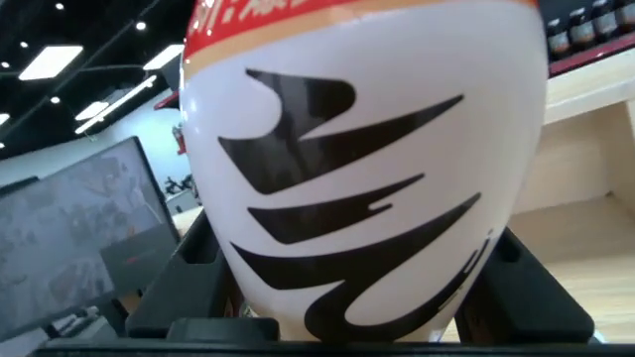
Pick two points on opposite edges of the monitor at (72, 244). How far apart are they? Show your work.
Actual span ≈ 27.5 cm
Edges: (46, 178), (95, 303)
Span in the image = √((95 - 46)² + (303 - 178)²) = 134 px
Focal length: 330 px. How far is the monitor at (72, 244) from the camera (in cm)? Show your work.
Depth = focal length × actual span / span in the image = 330 × 27.5 / 134 = 67.7 cm
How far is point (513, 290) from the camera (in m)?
0.07
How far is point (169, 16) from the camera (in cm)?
319.4
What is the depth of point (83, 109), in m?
3.71
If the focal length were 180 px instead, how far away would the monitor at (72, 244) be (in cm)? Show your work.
Depth = focal length × actual span / span in the image = 180 × 27.5 / 134 = 36.9 cm
